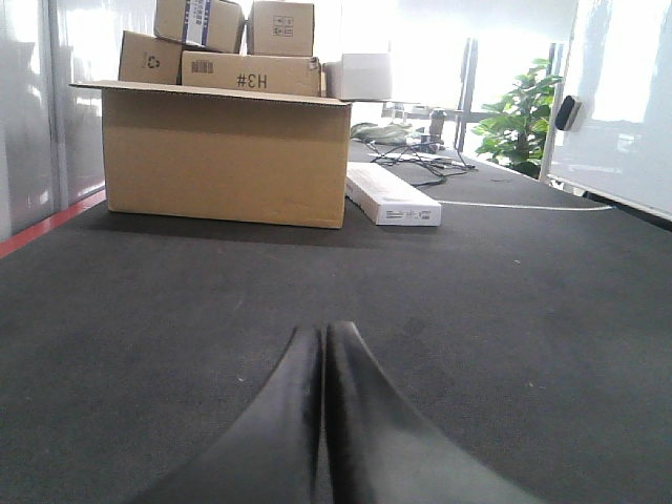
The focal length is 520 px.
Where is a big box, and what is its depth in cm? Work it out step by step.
Location: (226, 158)
Edges: (104, 145), (345, 164)
Size in pixels = sqrt((345 - 104)^2 + (164 - 145)^2) = 242 px
True size: about 43.6 cm
Depth = focal length * true size / size in pixels = 520 * 43.6 / 242 = 93.7 cm
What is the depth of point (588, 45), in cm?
160.7
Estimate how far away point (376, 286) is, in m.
0.720
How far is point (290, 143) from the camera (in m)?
0.938
